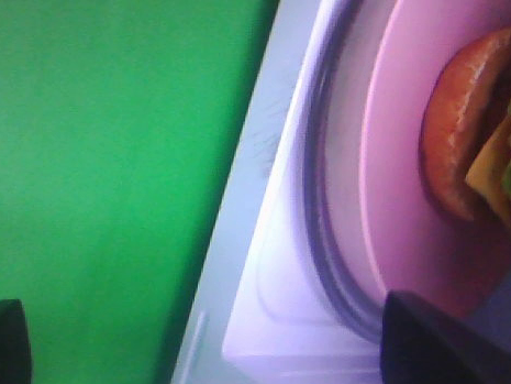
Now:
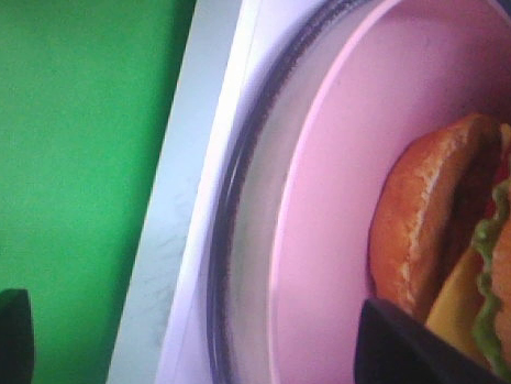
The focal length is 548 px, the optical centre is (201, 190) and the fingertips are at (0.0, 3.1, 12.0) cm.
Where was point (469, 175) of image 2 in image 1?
[509, 69]
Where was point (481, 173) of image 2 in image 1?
out of view
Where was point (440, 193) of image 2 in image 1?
[484, 80]
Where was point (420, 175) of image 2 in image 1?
[469, 66]
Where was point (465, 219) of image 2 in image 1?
[503, 101]
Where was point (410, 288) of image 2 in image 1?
[455, 153]
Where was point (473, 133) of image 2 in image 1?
out of view
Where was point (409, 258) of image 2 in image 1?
[456, 129]
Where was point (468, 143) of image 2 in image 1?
[509, 44]
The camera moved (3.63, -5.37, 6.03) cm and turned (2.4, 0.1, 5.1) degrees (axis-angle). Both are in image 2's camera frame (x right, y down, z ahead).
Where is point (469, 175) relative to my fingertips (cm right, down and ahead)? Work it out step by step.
Same point in image 1: (509, 69)
Lens distortion: small
Corrected for the turn = (509, 69) rotated by (-2.4, -0.1, -5.1) degrees = (494, 66)
Disparity in y = 66 − 175 = -109 px
Pixels from centre = 66 − 190 = -124 px
Depth = (focal length × move down − pixels from centre × move ahead) ÷ disparity = (548 × (-5.37) − (-124) × 6.03) ÷ (-109) = (-2942.76 − (-747.72)) ÷ (-109) = -2195.04 ÷ (-109) = 20.1 cm
Right of the camera = (x − centre x) × depth ÷ focal length = (469 − 201) × 20.1 ÷ 548 = 9.8 cm
Down from the camera = (y − centre y) × depth ÷ focal length = (175 − 190) × 20.1 ÷ 548 = -0.6 cm
Offset = (right, down, depth) − fingertips = (9.8, -0.6, 20.1) − (0.0, 3.1, 12.0) = (9.8, -3.7, 8.1) cm
Between the fingers? no
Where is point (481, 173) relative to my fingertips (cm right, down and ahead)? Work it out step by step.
Same point in image 1: out of view, so can't triangulate
Estimated depth ≈ 21.0 cm
Right of the camera = (x − centre x) × depth ÷ focal length = (481 − 201) × 21.0 ÷ 548 = 10.7 cm
Down from the camera = (y − centre y) × depth ÷ focal length = (173 − 190) × 21.0 ÷ 548 = -0.7 cm
Offset = (right, down, depth) − fingertips = (10.7, -0.7, 21.0) − (0.0, 3.1, 12.0) = (10.7, -3.8, 9.0) cm
Between the fingers? no
